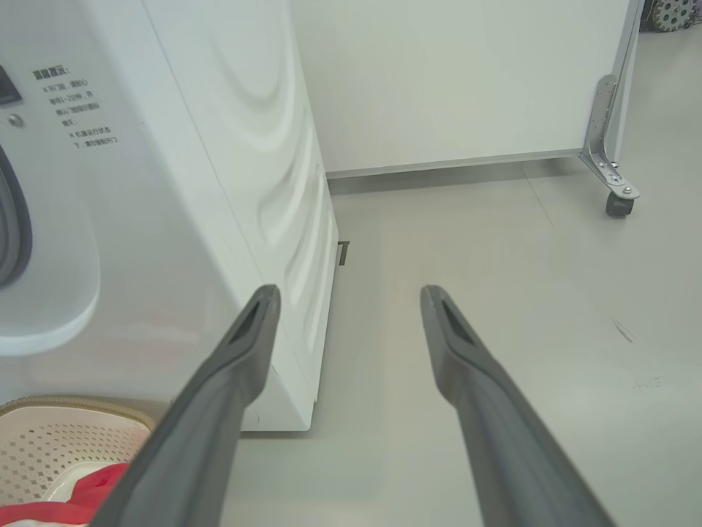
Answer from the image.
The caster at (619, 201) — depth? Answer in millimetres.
756 mm
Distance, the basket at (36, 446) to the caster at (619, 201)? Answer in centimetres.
110.7 cm
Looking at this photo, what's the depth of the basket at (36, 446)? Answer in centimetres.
44.9 cm
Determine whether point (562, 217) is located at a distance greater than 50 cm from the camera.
yes
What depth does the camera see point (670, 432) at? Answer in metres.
0.441 m
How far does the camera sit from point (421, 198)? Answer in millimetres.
964 mm
